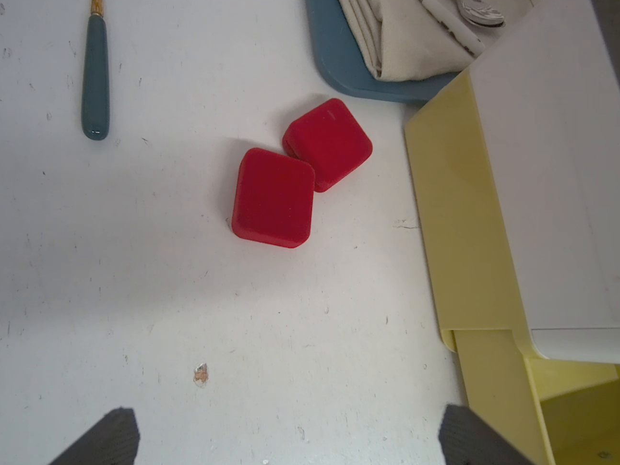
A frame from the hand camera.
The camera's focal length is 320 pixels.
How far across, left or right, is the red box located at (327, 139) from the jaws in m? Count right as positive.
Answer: 0.047
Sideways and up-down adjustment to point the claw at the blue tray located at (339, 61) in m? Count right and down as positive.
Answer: [0.065, -0.084]
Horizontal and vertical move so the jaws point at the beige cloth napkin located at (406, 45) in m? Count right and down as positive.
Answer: [0.130, -0.097]
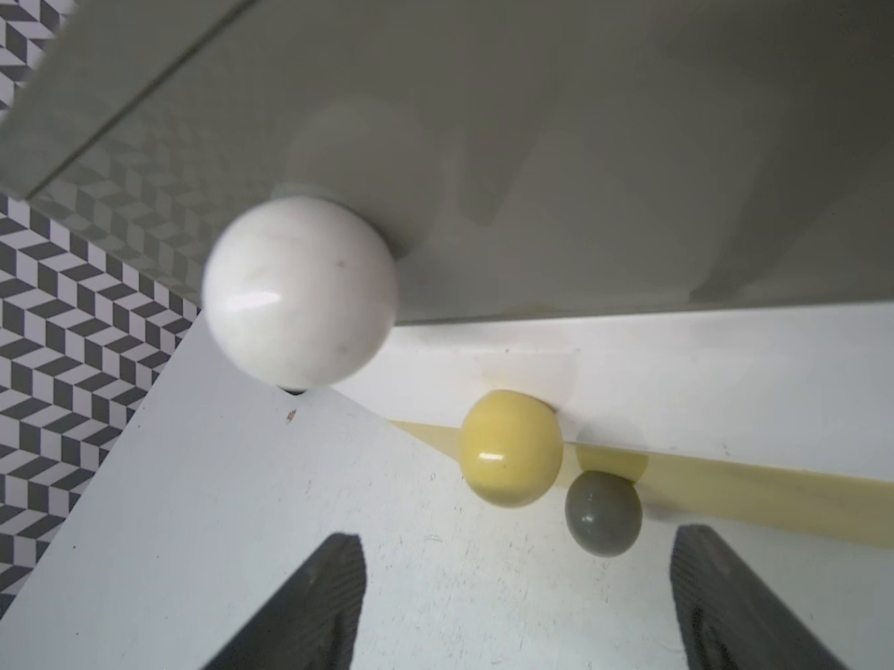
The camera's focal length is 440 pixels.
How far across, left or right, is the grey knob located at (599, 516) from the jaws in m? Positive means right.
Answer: 0.032
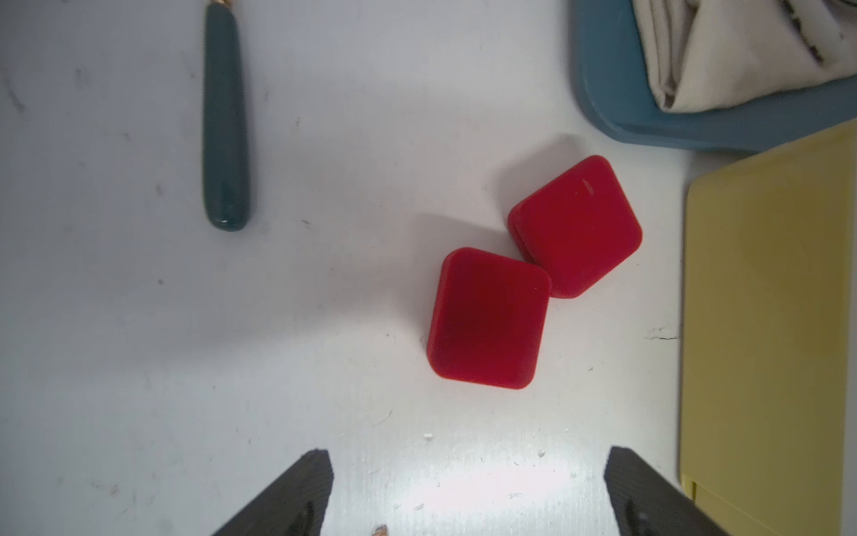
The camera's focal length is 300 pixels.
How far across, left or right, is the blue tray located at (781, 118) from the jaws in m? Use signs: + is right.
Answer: 0.234
